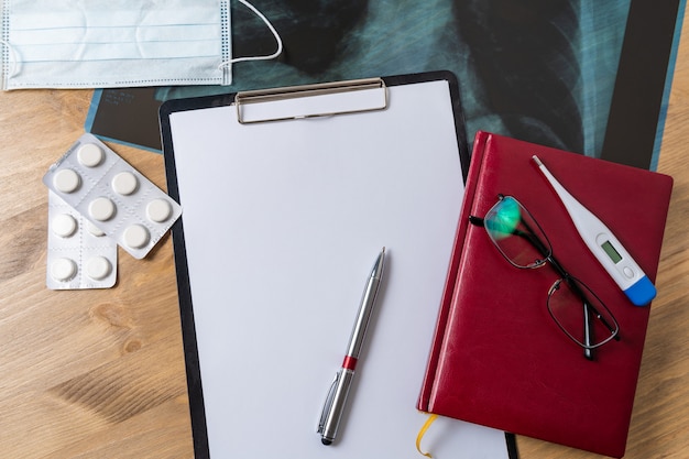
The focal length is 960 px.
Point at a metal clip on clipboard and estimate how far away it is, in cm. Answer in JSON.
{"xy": [310, 100], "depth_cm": 69.9}
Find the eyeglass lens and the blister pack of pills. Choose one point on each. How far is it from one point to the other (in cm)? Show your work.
Eyeglass lens: at (580, 313), depth: about 65.5 cm
Blister pack of pills: at (112, 195), depth: about 68.8 cm
Offset in the image plane: about 33.8 cm
Depth offset = 68.8 - 65.5 = 3.3 cm
Distance = sqrt(offset in the image plane^2 + depth offset^2) = sqrt(33.8^2 + 3.3^2) = 34.0 cm
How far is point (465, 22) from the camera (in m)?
0.723
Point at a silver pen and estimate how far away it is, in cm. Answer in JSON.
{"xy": [349, 358], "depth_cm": 67.1}
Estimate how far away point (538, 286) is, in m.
0.656
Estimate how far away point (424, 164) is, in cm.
70.2
